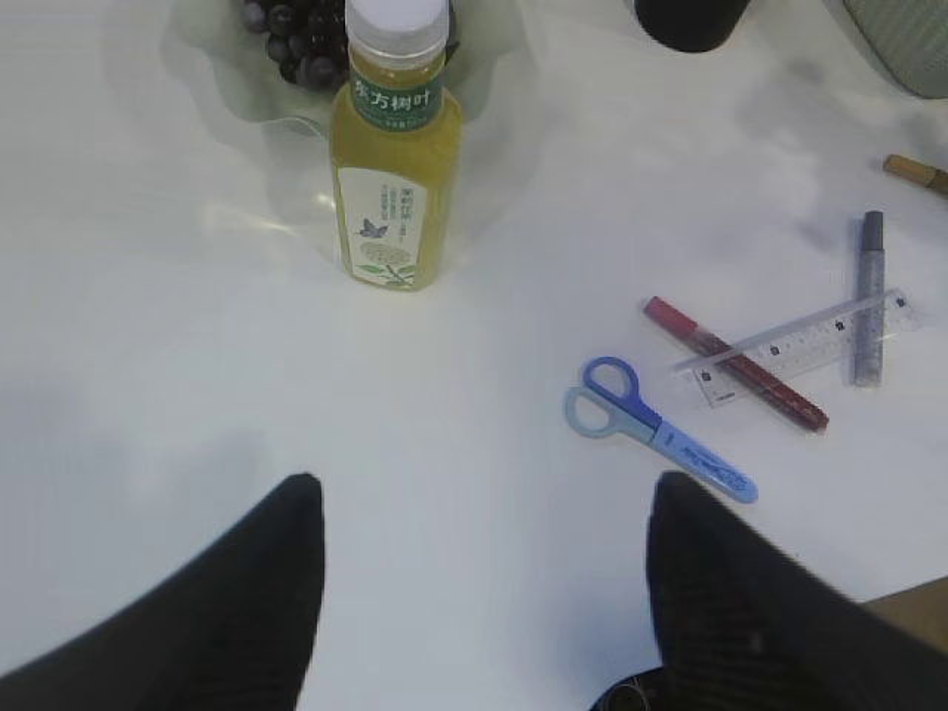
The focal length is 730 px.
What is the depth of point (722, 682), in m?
0.09
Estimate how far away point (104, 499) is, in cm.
39.3
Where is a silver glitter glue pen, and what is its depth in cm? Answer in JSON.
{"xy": [870, 280], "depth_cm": 48.7}
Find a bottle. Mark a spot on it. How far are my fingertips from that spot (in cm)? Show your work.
Where the fingertips would meet: pixel (489, 522), depth: about 12.0 cm
Bottle: pixel (396, 117), depth: about 31.5 cm
Forward = object depth - fingertip depth = 31.5 - 12.0 = 19.5 cm
Right of the fingertips: about -3.6 cm
Down from the fingertips: about -12.4 cm
Straight-line distance = sqrt(forward^2 + right^2 + down^2) = sqrt(19.5^2 + (-3.6)^2 + (-12.4)^2) = 23.4 cm
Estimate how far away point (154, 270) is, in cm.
44.5
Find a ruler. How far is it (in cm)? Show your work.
Position in the image: (815, 341)
Edge pixels: (788, 324), (807, 372)
Apparent size = sqrt((807 - 788)^2 + (372 - 324)^2) = 52 px
Actual size: about 3.3 cm
Distance from the camera = focal length * actual size / apparent size = 730 * 3.3 / 52 = 46.3 cm
